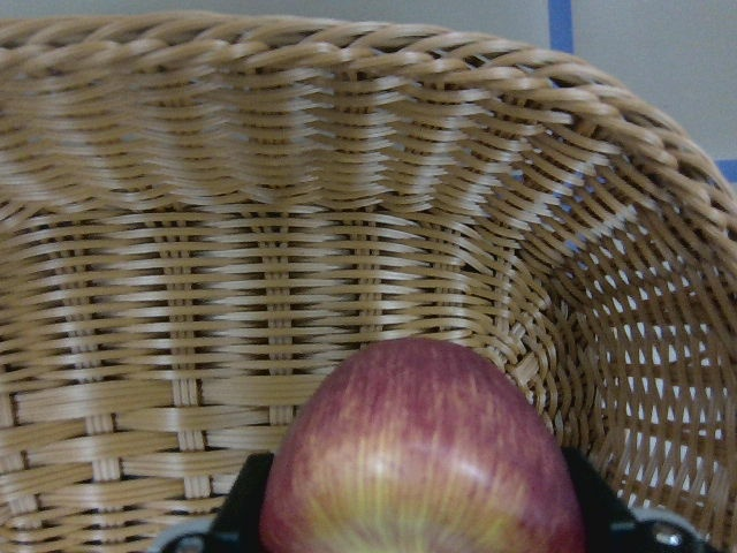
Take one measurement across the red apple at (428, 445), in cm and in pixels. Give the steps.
Physical span ≈ 6.6 cm
Edges: (282, 445), (557, 445)
Span in the image = 557 - 282 = 275 px
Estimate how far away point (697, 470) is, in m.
0.18
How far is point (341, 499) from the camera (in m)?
0.11
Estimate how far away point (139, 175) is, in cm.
17.6
